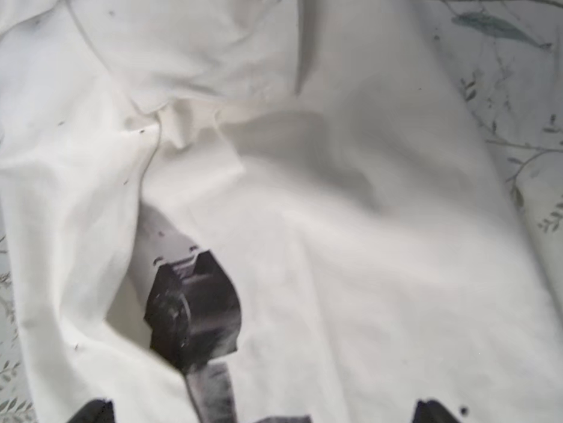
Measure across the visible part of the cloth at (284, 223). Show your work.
Actual size ≈ 27.4 cm
Edge pixels: (18, 321), (481, 152)
Size in pixels = √((481 - 18)² + (321 - 152)²) = 493 px
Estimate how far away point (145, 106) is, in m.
0.207
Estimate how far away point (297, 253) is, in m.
0.204
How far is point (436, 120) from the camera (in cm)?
18.9
